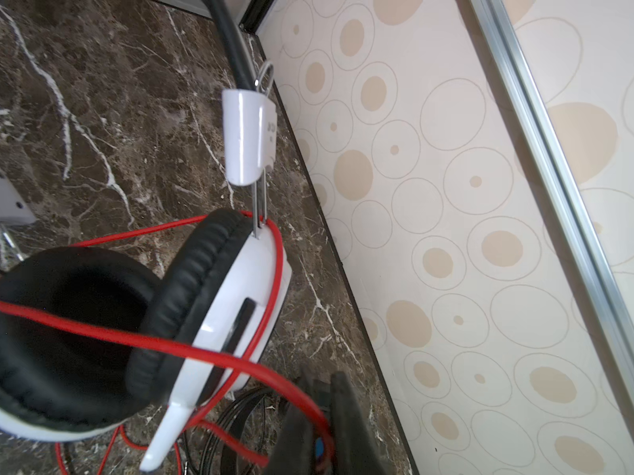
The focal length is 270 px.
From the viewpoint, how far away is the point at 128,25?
44.7cm

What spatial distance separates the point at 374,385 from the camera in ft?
1.98

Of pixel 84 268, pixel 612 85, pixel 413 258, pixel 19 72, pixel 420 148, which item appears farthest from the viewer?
pixel 413 258

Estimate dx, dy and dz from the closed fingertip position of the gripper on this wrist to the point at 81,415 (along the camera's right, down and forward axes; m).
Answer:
(-0.107, 0.025, 0.029)

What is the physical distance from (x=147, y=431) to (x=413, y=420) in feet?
1.84

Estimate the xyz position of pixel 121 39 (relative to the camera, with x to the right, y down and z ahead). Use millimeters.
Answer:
(-313, -298, 433)

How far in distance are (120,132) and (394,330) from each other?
2.042 feet

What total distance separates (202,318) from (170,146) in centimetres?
42.0

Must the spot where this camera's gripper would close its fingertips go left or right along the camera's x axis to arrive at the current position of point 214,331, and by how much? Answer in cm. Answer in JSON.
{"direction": "left", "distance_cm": 4.3}

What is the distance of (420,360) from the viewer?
58.7 centimetres

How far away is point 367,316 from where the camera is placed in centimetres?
65.6

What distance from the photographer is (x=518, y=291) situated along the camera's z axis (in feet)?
1.41

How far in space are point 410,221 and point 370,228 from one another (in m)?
0.10

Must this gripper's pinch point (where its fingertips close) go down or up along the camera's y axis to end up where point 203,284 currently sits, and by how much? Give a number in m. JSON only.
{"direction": "up", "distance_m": 0.031}

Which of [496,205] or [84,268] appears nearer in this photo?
[84,268]

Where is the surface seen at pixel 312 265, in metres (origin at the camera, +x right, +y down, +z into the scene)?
(-0.009, 0.055, 0.575)

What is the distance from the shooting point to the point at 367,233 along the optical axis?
605mm

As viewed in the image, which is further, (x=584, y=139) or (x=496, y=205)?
(x=496, y=205)

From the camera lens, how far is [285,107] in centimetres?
67.1

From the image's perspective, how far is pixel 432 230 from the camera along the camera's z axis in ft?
1.66

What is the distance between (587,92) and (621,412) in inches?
16.65

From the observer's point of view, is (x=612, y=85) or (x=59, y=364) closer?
(x=59, y=364)

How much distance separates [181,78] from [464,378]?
76.0cm

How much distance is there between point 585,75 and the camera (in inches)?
12.72

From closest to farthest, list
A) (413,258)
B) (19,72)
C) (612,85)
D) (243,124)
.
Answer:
1. (243,124)
2. (612,85)
3. (19,72)
4. (413,258)

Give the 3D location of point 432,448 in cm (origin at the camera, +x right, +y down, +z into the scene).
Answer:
(26.9, 45.6, 61.4)

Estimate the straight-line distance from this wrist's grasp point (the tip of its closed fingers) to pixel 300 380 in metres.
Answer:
0.41
